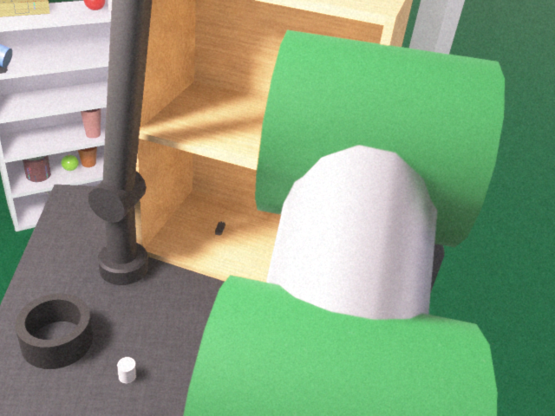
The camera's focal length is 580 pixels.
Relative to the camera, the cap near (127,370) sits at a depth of seventy-eight centimetres.
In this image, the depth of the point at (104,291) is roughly ninety-three centimetres.
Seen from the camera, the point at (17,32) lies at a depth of one hundred eighty centimetres.
